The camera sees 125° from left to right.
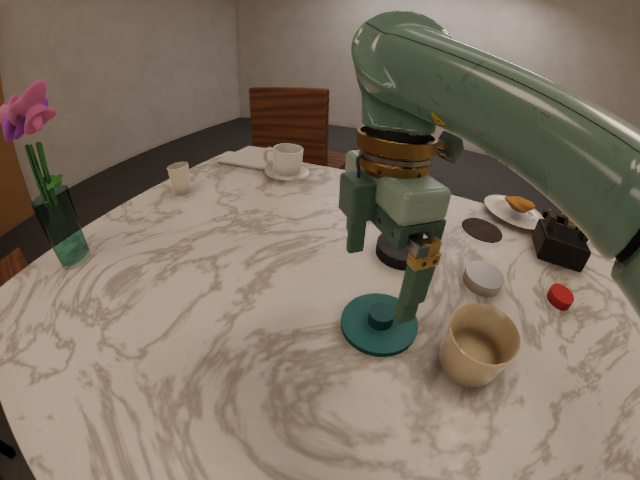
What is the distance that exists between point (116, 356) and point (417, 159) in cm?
44.1

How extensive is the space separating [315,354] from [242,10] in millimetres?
5977

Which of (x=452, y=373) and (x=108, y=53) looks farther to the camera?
(x=108, y=53)

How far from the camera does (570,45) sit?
228.5 cm

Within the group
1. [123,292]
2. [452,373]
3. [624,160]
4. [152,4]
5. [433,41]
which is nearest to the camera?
[624,160]

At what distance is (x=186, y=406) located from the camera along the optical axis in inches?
11.01

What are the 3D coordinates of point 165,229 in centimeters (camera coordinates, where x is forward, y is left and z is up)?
(59.2, 34.5, 2.3)

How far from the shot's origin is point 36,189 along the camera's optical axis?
231.7cm

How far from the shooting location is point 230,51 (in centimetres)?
451.9

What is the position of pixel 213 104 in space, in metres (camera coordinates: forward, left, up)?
(4.677, 1.932, 2.458)

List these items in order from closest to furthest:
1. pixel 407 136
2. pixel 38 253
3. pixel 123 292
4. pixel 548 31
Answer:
pixel 407 136, pixel 123 292, pixel 38 253, pixel 548 31

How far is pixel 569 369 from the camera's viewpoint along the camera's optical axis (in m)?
0.29

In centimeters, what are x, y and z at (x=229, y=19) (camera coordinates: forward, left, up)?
(414.5, 167.0, 406.8)

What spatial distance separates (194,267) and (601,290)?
2.773 feet

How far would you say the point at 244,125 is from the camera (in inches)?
186.42

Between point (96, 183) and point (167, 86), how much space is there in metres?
1.94

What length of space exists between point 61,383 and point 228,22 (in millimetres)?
5882

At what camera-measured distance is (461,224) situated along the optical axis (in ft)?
2.06

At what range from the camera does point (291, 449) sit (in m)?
0.25

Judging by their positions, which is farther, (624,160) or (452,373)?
(452,373)

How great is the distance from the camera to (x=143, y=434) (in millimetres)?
239

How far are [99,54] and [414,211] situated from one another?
4.39 m

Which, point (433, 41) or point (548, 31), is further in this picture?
point (548, 31)
